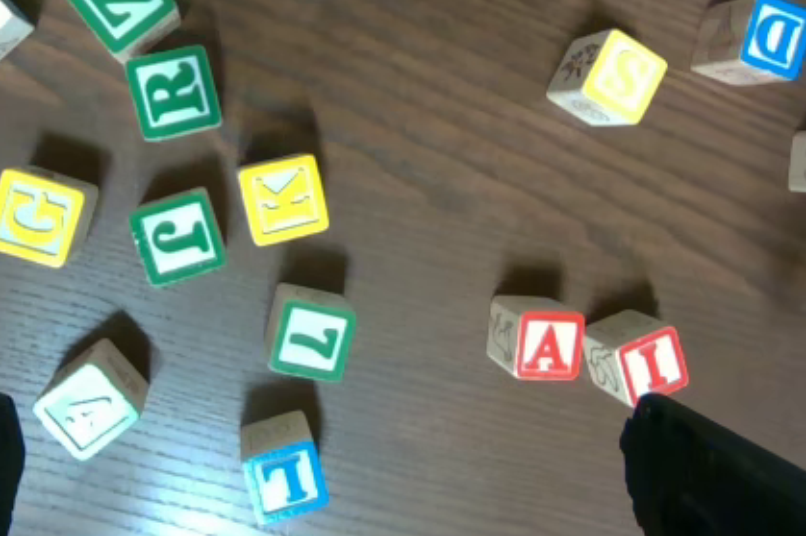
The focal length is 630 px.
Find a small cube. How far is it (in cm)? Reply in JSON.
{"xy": [93, 400], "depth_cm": 23.6}
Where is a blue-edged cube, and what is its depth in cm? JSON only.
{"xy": [756, 29], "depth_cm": 26.3}
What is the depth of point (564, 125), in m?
0.29
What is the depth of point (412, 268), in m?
0.28
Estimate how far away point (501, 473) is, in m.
0.30
